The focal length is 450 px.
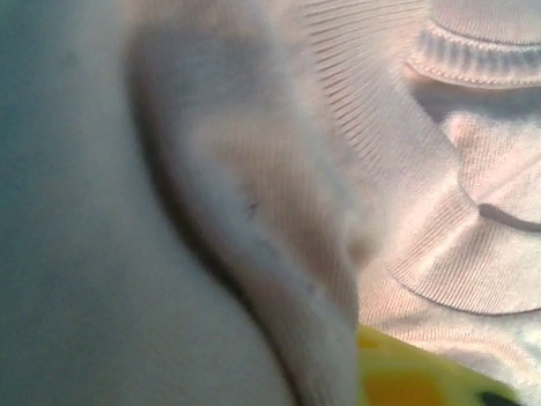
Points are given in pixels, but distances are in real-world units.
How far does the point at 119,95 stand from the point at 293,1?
1.79 inches

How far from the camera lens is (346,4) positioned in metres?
0.11

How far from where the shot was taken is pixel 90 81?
71mm

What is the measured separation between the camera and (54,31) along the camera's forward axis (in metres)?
0.07

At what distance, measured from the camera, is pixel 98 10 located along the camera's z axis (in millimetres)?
71

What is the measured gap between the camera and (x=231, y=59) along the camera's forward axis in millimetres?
86

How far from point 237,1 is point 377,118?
0.05 meters

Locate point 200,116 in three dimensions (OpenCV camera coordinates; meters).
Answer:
(-0.013, -0.016, 0.082)

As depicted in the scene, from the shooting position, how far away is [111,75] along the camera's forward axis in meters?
0.07

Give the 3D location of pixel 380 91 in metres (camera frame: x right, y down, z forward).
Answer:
(0.030, -0.030, 0.119)

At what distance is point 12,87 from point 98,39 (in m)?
0.01

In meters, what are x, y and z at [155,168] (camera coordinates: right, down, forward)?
(-0.020, -0.006, 0.080)

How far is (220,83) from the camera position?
0.277 feet

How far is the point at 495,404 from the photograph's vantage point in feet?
0.20

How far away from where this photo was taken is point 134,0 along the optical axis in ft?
0.25
